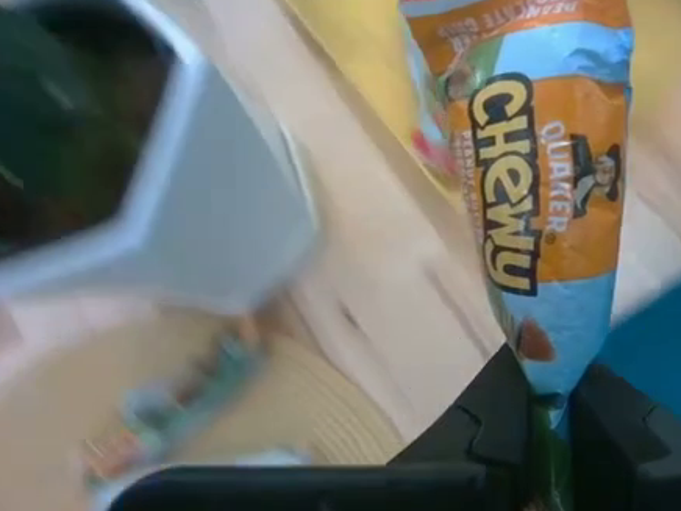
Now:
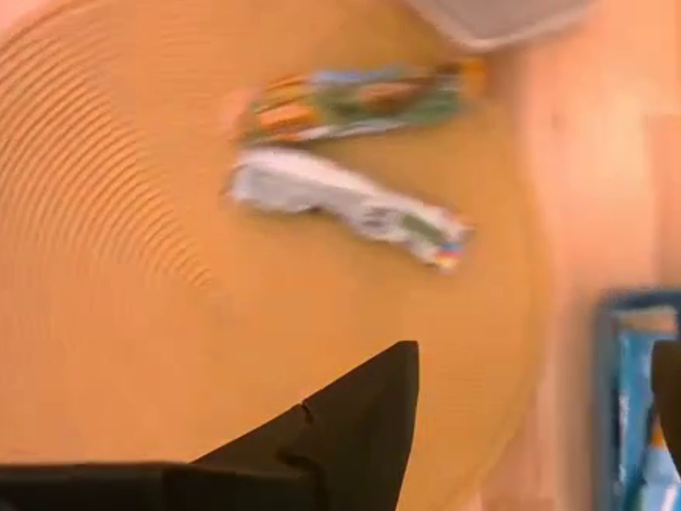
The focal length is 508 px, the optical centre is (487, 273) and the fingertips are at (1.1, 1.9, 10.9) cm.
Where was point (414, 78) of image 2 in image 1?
[202, 360]
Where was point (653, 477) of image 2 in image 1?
out of view
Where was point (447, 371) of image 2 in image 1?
out of view
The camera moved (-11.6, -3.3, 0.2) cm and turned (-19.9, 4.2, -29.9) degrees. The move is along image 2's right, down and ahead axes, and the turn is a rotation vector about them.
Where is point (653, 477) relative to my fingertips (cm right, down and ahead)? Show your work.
Match in image 1: out of view, so can't triangulate
Depth ≈ 26.1 cm
Right of the camera = (x - centre x) * depth / focal length = (653 - 487) * 26.1 / 508 = 8.5 cm
Down from the camera = (y - centre y) * depth / focal length = (477 - 273) * 26.1 / 508 = 10.5 cm
Offset = (right, down, depth) - fingertips = (8.5, 10.5, 26.1) - (1.1, 1.9, 10.9) = (7.4, 8.6, 15.2) cm
Between the fingers? no
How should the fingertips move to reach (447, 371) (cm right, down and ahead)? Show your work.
Match in image 1: out of view, so can't triangulate
Depth ≈ 28.9 cm
Right of the camera = (x - centre x) * depth / focal length = (447 - 487) * 28.9 / 508 = -2.3 cm
Down from the camera = (y - centre y) * depth / focal length = (371 - 273) * 28.9 / 508 = 5.6 cm
Offset = (right, down, depth) - fingertips = (-2.3, 5.6, 28.9) - (1.1, 1.9, 10.9) = (-3.4, 3.7, 18.0) cm
Between the fingers? no
